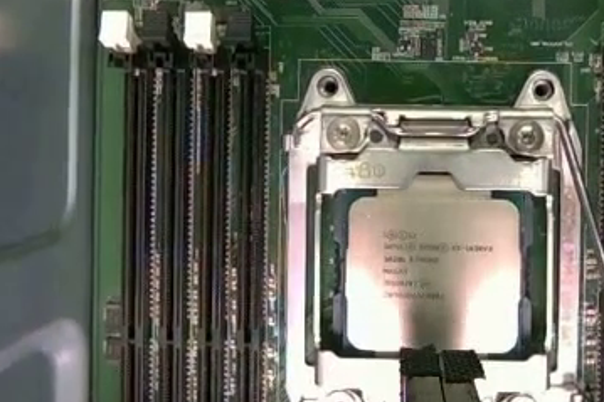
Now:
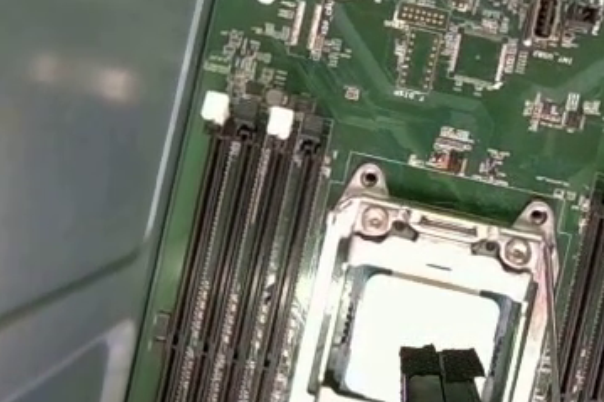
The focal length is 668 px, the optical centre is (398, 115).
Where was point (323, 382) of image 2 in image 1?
[322, 347]
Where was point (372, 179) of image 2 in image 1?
[332, 86]
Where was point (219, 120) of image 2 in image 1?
[124, 46]
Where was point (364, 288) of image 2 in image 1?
[347, 219]
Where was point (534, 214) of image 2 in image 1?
[537, 89]
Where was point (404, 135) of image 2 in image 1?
[360, 26]
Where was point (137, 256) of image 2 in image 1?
[59, 238]
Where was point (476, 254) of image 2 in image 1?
[477, 149]
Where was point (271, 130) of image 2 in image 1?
[190, 43]
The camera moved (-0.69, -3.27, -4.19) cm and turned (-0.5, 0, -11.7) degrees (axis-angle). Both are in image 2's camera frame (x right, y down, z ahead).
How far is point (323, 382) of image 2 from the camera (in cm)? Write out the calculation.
In image 1: (322, 347)
Lens distortion: small
Without the rotation = (322, 347) rotated by (0.5, 0, 11.7) degrees = (277, 320)
Shift in y = 320 - 382 = -62 px
Pixels from centre = 320 - 115 = 205 px
Depth = (focal length · move down - pixels from centre · move ahead) / shift = (668 · (-3.27) - 205 · (-4.19)) / (-62) = (-2184.36 - (-858.95)) / (-62) = -1325.41 / (-62) = 21.4 cm
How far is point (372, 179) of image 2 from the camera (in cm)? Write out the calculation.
In image 1: (332, 86)
Lens distortion: small
Without the rotation = (332, 86) rotated by (0.5, 0, 11.7) degrees = (340, 67)
Shift in y = 67 - 179 = -112 px
Pixels from centre = 67 - 115 = -48 px
Depth = (focal length · move down - pixels from centre · move ahead) / shift = (668 · (-3.27) - (-48) · (-4.19)) / (-112) = (-2184.36 - 201.12) / (-112) = -2385.48 / (-112) = 21.3 cm
